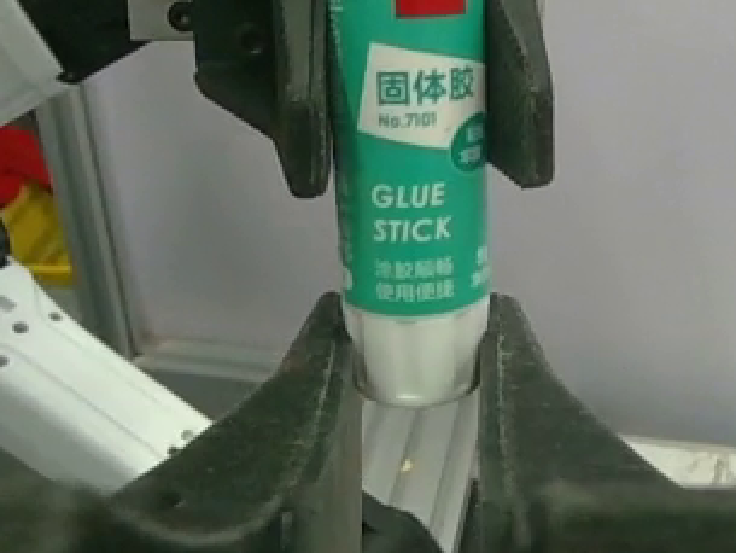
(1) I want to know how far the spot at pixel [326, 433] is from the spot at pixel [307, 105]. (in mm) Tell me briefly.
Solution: About 35 mm.
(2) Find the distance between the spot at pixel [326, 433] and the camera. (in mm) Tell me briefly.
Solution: 93 mm, roughly.
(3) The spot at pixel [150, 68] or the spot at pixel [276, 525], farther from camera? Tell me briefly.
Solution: I'd go with the spot at pixel [150, 68].
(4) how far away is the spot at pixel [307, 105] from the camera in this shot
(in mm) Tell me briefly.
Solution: Somewhere near 102 mm.
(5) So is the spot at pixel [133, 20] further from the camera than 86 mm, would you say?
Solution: yes
